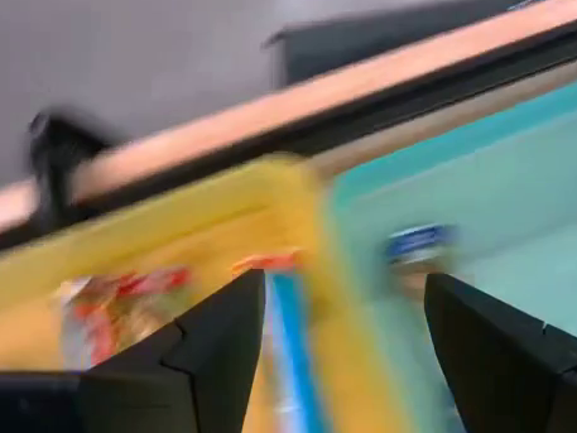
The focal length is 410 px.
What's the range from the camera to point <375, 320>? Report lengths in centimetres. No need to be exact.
25
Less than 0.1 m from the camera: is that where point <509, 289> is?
no
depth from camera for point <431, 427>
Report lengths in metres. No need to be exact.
0.24
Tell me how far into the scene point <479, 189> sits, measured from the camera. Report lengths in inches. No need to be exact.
10
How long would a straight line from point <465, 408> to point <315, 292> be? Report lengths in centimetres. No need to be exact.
16
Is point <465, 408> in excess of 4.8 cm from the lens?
yes
